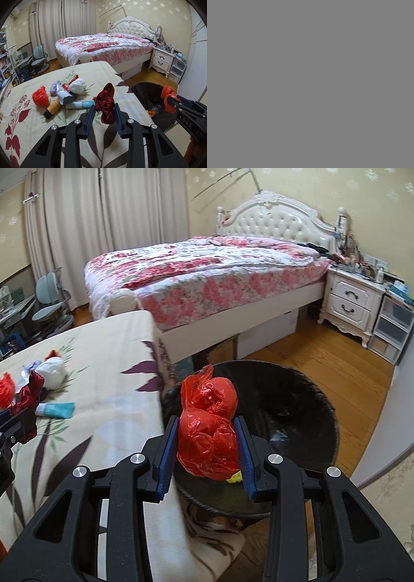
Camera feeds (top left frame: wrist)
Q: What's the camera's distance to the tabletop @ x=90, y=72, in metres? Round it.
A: 0.33m
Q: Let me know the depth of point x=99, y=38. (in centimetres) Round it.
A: 122cm
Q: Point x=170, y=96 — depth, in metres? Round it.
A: 0.13m
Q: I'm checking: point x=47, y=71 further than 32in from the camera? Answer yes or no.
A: yes
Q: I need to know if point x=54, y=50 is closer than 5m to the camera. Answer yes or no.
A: yes
